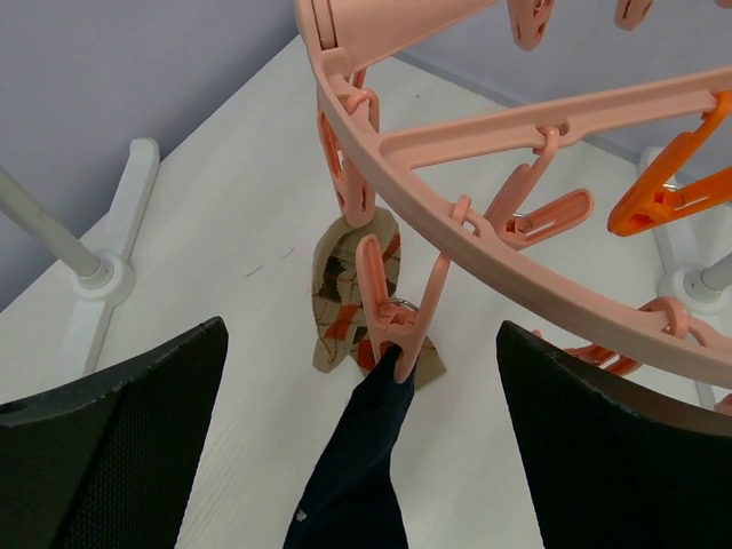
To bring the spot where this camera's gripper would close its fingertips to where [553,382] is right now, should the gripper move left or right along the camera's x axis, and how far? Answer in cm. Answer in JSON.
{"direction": "right", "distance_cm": 4.6}

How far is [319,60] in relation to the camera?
0.157 m

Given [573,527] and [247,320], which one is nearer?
[573,527]

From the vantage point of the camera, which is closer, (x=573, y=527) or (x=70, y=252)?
(x=573, y=527)

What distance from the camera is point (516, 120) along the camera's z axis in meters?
0.140

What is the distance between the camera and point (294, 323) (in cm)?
46.5

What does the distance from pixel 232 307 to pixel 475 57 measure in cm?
44.6

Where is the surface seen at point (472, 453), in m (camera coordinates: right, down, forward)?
(0.097, 0.165, 0.411)

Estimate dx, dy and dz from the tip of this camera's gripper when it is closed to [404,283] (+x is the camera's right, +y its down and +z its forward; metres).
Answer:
(0.042, -0.008, 0.335)

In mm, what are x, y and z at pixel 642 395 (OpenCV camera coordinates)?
(53, 23, 85)

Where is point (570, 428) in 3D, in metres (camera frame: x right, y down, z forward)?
(0.044, 0.033, 0.096)

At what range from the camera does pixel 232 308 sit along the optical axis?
1.549 feet

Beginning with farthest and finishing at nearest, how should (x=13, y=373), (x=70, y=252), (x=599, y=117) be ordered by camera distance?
(x=13, y=373) > (x=70, y=252) > (x=599, y=117)

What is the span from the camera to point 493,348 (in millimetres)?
453

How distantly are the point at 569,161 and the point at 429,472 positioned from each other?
15.89 inches

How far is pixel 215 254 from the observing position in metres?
0.499

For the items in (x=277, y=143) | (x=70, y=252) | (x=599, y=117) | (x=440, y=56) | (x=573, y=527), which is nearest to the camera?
(x=573, y=527)

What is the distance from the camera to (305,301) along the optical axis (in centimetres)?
47.6

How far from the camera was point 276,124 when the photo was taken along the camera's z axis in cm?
58.1

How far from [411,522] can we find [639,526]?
1.175 ft

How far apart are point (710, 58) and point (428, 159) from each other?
1.571ft

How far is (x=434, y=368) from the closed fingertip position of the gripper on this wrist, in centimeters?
30.9

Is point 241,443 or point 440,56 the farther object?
point 440,56

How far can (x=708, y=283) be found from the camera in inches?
17.02

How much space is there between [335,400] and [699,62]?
19.68 inches

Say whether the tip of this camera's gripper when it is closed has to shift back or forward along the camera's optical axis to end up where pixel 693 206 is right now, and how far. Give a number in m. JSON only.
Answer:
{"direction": "forward", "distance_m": 0.035}

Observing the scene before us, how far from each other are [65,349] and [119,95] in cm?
27.8
